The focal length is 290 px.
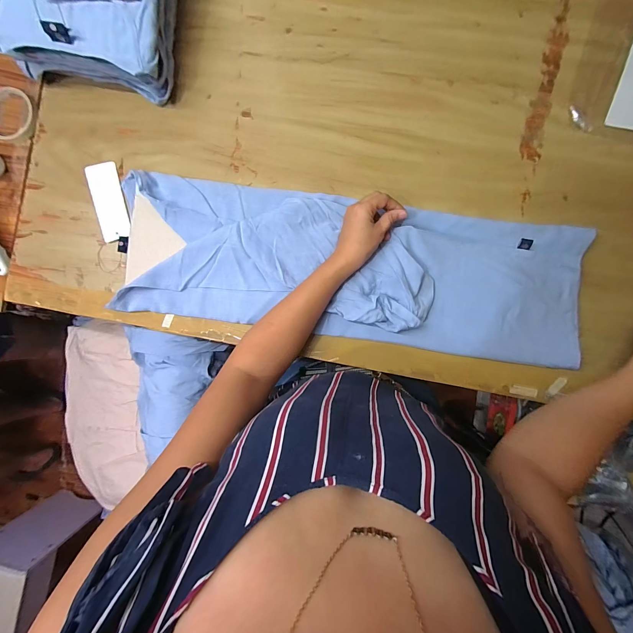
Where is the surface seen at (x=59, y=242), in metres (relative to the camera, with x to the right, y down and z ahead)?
(-0.407, -0.117, 0.458)

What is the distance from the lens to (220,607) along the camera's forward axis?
5.97 inches

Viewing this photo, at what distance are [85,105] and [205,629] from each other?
64.5 cm

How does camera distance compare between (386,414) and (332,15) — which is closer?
(386,414)

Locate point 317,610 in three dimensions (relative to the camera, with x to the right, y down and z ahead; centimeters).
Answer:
(0.0, 15.4, 15.1)

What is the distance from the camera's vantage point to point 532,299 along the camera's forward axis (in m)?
0.409

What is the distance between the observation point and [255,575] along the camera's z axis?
0.529 feet

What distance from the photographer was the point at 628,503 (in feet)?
1.962

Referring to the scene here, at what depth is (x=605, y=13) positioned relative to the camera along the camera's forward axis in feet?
1.334

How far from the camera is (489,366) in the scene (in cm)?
41.7

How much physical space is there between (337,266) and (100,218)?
378 mm

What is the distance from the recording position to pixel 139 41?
0.370m

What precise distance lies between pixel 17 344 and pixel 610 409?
1266 millimetres

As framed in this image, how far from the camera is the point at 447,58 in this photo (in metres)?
0.423

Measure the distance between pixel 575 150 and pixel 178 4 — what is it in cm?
62.1

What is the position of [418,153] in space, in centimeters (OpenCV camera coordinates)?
(15.0, -24.0, 42.6)

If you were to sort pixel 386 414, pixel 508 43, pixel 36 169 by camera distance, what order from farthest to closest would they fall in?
pixel 36 169 → pixel 508 43 → pixel 386 414

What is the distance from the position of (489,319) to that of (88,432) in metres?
1.049

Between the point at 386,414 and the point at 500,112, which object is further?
the point at 500,112

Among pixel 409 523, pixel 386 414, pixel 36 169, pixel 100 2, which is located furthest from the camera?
pixel 36 169

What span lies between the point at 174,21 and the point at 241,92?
131 millimetres

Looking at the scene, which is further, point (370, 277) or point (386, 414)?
point (370, 277)

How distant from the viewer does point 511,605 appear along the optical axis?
16.5 centimetres
